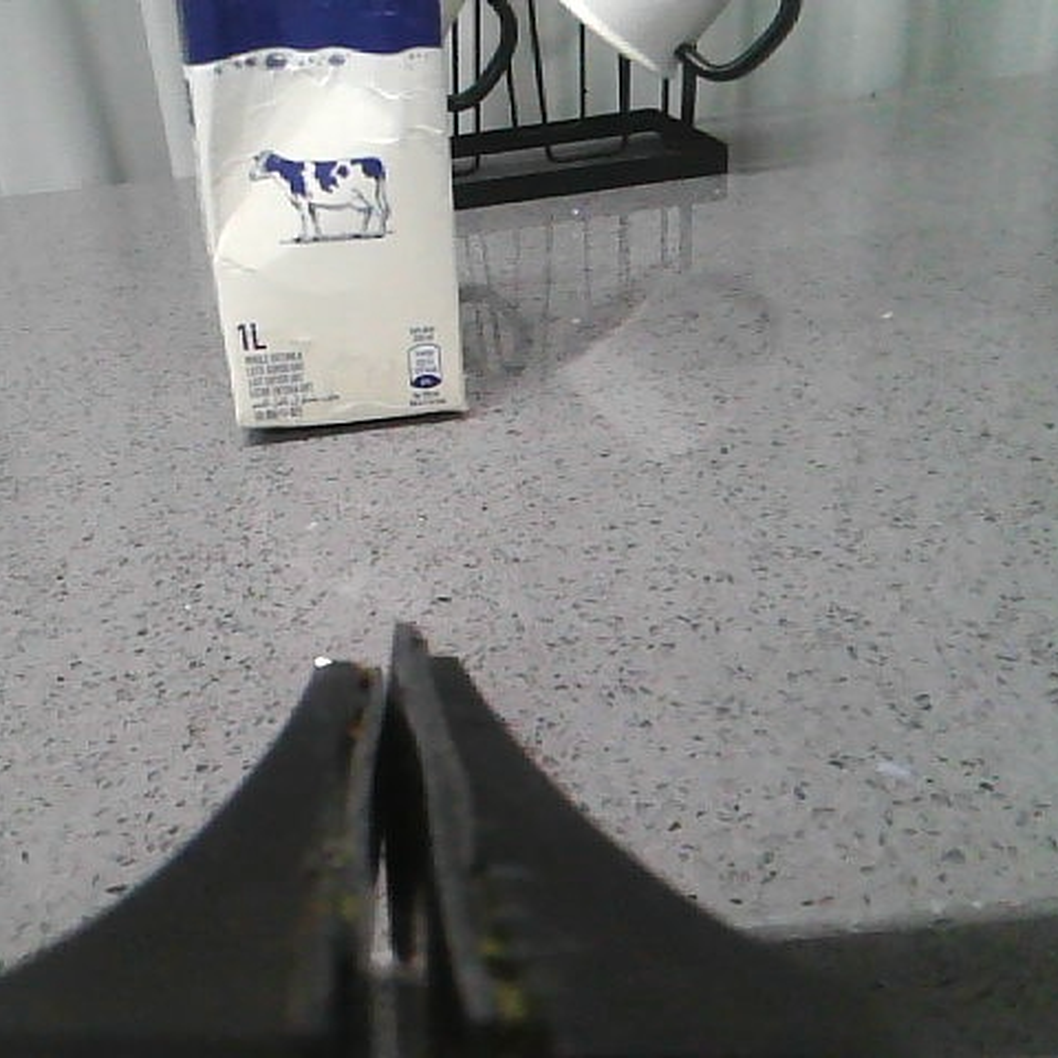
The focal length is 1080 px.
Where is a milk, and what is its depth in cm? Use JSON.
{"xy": [316, 93], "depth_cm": 29.8}
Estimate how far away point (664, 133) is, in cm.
64.7
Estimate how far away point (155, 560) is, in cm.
28.8
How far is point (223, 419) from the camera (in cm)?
36.8
